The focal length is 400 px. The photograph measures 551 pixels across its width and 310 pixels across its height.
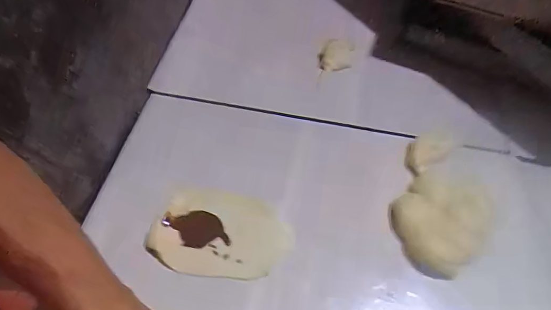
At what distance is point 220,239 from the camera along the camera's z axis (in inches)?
16.61

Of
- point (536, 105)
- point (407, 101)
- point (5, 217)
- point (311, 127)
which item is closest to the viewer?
point (5, 217)

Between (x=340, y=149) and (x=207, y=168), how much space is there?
212mm

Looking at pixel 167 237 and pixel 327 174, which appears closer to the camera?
pixel 167 237

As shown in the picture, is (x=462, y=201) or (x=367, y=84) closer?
(x=462, y=201)

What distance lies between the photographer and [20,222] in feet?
0.94

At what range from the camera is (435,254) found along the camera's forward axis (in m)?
0.43

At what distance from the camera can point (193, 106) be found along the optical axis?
1.853 ft

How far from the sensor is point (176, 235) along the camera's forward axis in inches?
16.61

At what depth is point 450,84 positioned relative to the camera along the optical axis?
0.68m

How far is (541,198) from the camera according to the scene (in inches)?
24.92

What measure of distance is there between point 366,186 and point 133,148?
365 millimetres

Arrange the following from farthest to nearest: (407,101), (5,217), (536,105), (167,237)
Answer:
(407,101) > (536,105) > (167,237) > (5,217)

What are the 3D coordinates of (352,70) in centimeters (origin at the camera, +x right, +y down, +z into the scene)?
(12.8, -14.1, 66.7)

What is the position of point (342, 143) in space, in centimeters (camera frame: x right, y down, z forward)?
(9.3, -1.6, 56.0)

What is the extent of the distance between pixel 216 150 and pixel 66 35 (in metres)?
0.25

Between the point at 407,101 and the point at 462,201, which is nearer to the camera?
the point at 462,201

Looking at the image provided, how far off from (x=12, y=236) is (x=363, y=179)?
1.463 ft

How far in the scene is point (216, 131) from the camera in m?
0.59

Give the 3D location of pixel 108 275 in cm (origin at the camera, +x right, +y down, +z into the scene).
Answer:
(-12.4, 9.0, 29.8)

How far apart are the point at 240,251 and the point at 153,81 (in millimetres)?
270

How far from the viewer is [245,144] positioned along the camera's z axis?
1.949 feet

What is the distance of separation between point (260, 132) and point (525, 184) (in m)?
0.42
